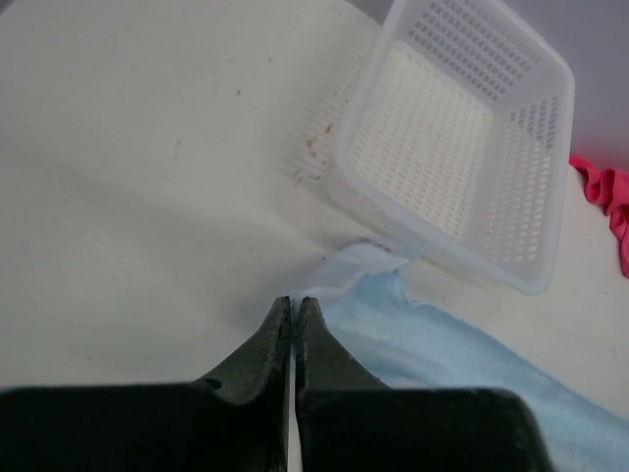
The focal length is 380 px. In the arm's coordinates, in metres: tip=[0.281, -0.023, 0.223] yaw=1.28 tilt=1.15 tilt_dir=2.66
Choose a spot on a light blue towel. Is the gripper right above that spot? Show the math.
Light blue towel: pixel (409, 343)
Going straight down, the gripper lands at: (212, 327)
Gap right in the image: about 0.204 m
Gap up in the image: about -0.013 m
Image right, in the arm's axes = (cos(yaw), sin(yaw)) = (cos(1.28), sin(1.28)) = (0.287, 0.958)
Image up, in the arm's axes = (-sin(yaw), cos(yaw)) = (-0.958, 0.287)
Move = gap right * image right + gap up * image up = 0.204 * (0.287, 0.958) + (-0.013) * (-0.958, 0.287) = (0.071, 0.192) m
Target = tip + move = (0.281, -0.023) + (0.071, 0.192) = (0.352, 0.169) m
Distance to move = sqrt(0.071^2 + 0.192^2) = 0.205 m
Lined up (within 0.02 m)? 0.205 >= 0.02, so no
